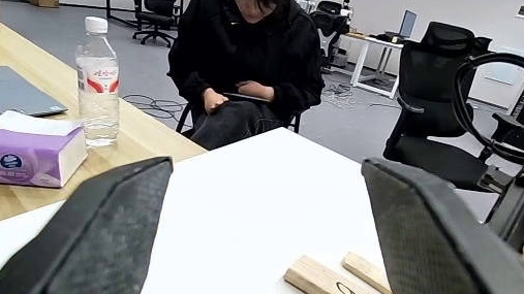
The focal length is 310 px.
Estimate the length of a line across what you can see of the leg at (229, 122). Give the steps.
Physical size ≈ 26.5 cm
Endpoints: (192, 135), (270, 109)
Apparent size = √((270 - 192)² + (135 - 109)²) = 82 px
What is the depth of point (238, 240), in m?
0.412
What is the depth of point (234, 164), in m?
0.580
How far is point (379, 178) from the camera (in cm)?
8.3
